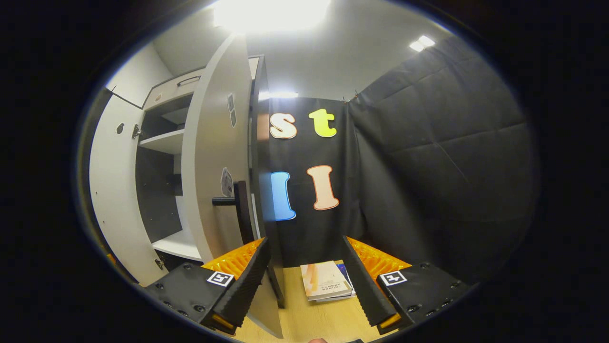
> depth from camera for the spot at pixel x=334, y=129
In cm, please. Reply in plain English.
It's roughly 108.8 cm from the lens.
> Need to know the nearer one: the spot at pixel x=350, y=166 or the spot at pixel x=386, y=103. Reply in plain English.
The spot at pixel x=386, y=103 is in front.
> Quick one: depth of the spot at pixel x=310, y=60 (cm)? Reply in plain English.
I'd say 98.7 cm.
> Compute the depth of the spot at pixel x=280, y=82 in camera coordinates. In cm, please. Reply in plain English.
105.0 cm.
